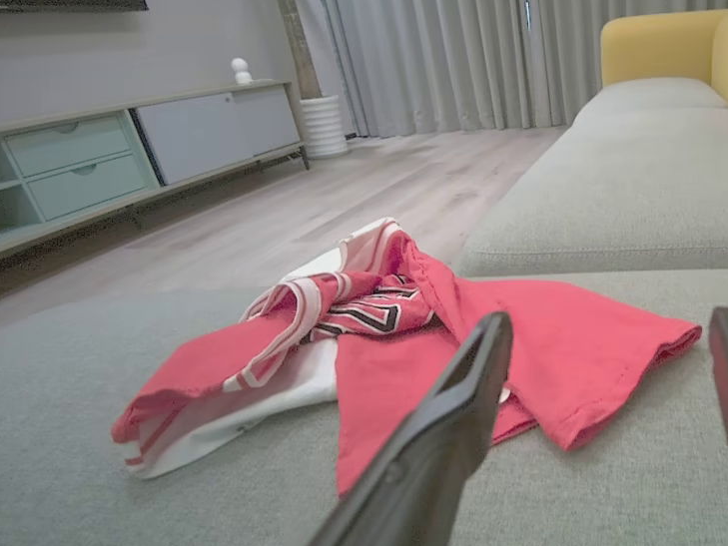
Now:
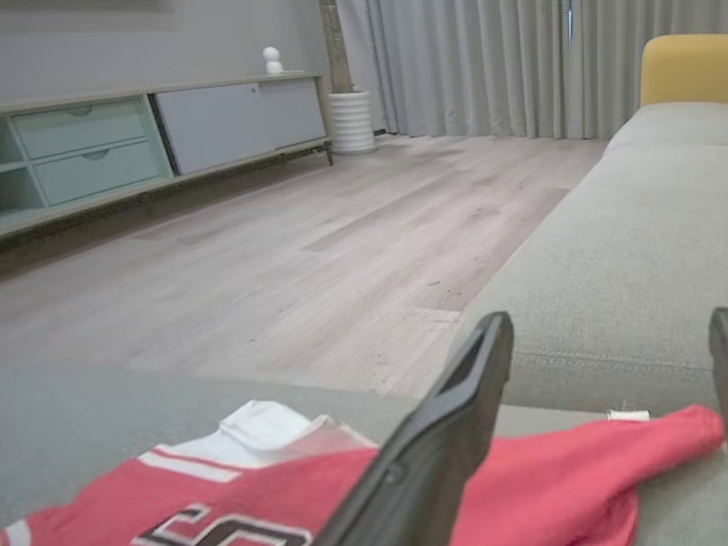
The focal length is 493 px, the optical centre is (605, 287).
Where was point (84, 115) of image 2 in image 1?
[70, 131]
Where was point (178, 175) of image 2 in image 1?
[164, 185]
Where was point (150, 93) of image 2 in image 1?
[130, 108]
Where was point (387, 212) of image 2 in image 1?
[370, 204]
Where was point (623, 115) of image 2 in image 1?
[587, 98]
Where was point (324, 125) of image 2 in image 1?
[297, 130]
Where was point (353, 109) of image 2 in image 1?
[323, 113]
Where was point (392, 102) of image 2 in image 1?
[361, 105]
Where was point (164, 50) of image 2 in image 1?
[136, 67]
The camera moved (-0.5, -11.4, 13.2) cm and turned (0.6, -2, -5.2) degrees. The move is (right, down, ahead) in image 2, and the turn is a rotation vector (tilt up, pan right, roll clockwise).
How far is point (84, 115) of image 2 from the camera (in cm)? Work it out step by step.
Match in image 1: (70, 131)
Lens distortion: too large to triangulate
Depth by eye ≈ 156.3 cm
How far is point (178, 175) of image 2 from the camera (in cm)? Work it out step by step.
Match in image 1: (164, 185)
Lens distortion: too large to triangulate
Depth by eye ≈ 189.1 cm
